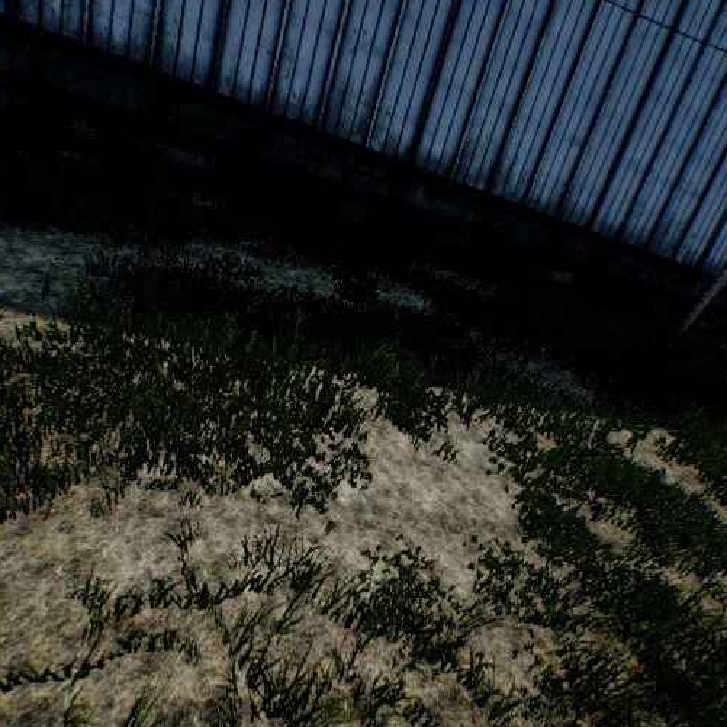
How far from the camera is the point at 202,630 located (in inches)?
126

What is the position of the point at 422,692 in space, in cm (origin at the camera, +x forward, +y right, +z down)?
(338, 44, 248)

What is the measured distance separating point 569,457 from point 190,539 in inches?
214

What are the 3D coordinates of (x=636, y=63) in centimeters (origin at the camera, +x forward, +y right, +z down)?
(1535, 861, -945)

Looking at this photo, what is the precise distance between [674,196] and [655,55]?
4.72 meters

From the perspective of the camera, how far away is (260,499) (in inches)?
172

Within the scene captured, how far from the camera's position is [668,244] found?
717 inches

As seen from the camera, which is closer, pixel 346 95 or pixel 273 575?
pixel 273 575

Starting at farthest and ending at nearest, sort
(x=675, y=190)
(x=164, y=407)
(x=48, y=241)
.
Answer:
(x=675, y=190) > (x=48, y=241) > (x=164, y=407)

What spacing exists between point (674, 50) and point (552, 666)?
19107mm

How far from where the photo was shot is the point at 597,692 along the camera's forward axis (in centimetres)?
382

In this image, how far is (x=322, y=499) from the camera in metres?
4.46

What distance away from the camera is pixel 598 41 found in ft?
48.4

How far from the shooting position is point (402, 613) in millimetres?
3874

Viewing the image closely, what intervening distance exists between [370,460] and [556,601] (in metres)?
2.35

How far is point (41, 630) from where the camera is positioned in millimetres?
2865

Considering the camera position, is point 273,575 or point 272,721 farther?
point 273,575

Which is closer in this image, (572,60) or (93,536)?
(93,536)

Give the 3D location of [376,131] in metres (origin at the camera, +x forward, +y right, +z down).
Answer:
(13.76, 0.35, -6.66)

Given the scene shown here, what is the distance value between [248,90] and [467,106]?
21.0 feet

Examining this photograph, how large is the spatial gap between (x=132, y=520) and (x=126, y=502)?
0.63 feet

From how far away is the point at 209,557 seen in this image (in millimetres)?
3693

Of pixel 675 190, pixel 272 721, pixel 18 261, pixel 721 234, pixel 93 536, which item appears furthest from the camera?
pixel 721 234
